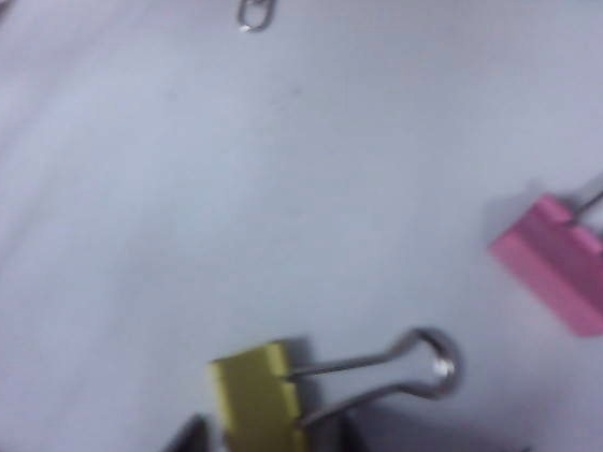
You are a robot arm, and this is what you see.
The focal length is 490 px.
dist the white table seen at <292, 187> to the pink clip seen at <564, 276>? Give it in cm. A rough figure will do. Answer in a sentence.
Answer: The direct distance between the white table seen at <292, 187> and the pink clip seen at <564, 276> works out to 6 centimeters.
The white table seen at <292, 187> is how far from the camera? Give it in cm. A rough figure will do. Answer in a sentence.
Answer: From where the picture was taken, the white table seen at <292, 187> is about 12 centimeters away.
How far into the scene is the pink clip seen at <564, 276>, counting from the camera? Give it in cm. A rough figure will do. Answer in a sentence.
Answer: The distance between the lens and the pink clip seen at <564, 276> is 9 centimeters.
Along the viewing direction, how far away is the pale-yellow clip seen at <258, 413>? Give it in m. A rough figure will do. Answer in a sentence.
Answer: Looking through the camera, the pale-yellow clip seen at <258, 413> is about 0.10 meters away.
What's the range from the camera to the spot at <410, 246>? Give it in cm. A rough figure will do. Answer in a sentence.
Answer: Relative to the camera, the spot at <410, 246> sits at a depth of 11 centimeters.
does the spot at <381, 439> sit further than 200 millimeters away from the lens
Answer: no
